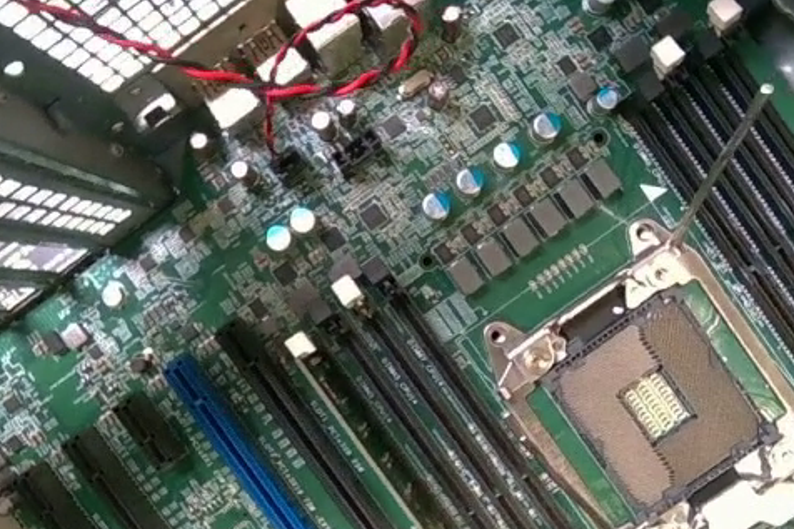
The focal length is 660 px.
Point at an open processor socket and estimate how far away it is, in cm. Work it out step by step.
Location: (659, 406)
Opposite edges: (558, 480), (762, 340)
Span in pixels = √((762 - 558)² + (480 - 340)²) = 247 px
Actual span ≈ 7.8 cm
Distance from the camera = focal length × actual span / span in pixels = 660 × 7.8 / 247 = 20.8 cm
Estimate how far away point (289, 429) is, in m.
0.203
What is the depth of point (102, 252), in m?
0.213
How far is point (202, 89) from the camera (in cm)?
19.3
